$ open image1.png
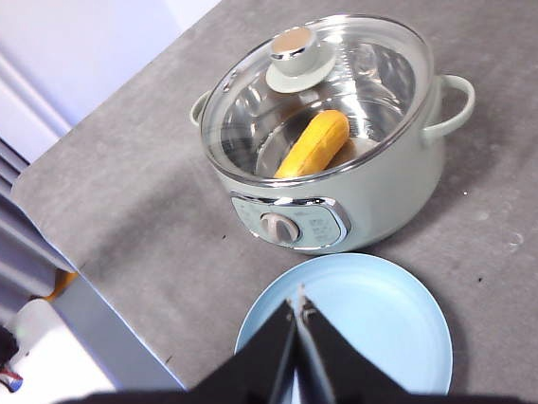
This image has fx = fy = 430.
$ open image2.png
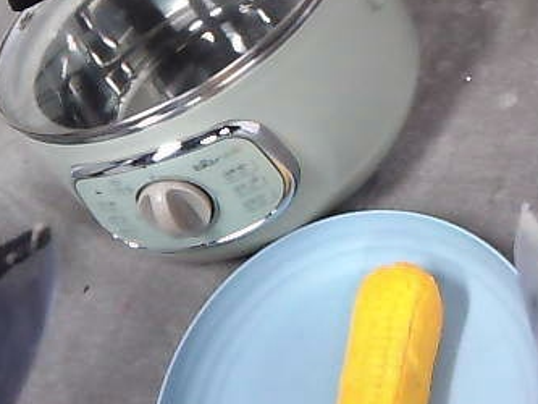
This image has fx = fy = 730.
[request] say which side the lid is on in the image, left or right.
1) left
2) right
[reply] 1)
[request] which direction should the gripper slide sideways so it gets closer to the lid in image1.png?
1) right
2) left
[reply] 1)
